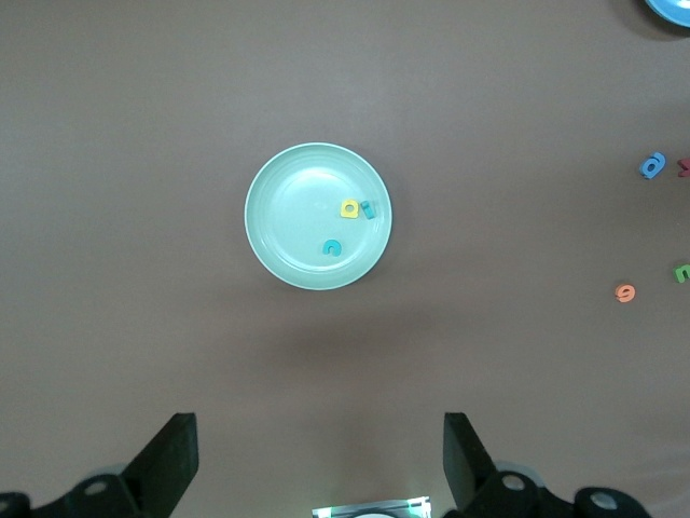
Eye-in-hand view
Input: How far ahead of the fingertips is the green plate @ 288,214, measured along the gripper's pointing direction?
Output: About 42.1cm.
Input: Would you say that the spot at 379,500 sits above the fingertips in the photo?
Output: No.
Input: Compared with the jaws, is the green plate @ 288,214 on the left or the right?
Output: Left.
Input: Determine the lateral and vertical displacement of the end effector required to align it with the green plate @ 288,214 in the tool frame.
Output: Left 7.3cm, up 9.4cm.
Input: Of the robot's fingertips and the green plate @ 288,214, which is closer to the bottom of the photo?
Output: The robot's fingertips.
